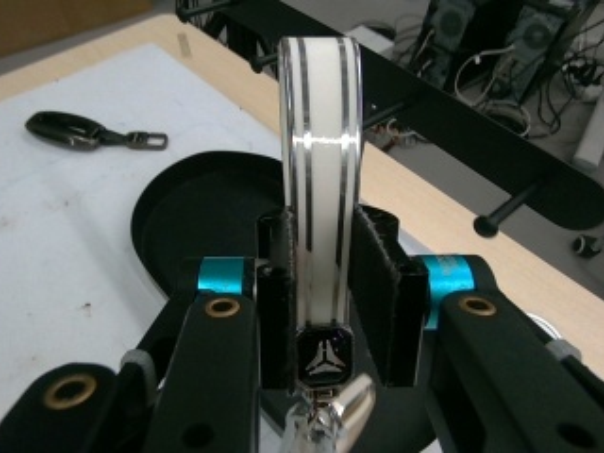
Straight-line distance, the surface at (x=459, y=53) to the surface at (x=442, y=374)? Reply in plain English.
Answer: Measured point to point, the surface at (x=459, y=53) and the surface at (x=442, y=374) are 154.1 cm apart.
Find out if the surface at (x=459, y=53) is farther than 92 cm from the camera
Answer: Yes.
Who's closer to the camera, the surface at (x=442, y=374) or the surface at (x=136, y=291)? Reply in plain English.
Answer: Checking the surface at (x=442, y=374) against the surface at (x=136, y=291), the one with less depth is the surface at (x=442, y=374).
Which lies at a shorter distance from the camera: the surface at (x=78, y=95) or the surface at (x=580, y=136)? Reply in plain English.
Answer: In this photo, of the surface at (x=78, y=95) and the surface at (x=580, y=136), the one closer to the camera is the surface at (x=78, y=95).
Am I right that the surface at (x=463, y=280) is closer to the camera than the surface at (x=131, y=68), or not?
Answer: Yes.
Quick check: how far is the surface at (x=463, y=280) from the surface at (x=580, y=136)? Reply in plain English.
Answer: The distance from the surface at (x=463, y=280) to the surface at (x=580, y=136) is 169.5 cm.
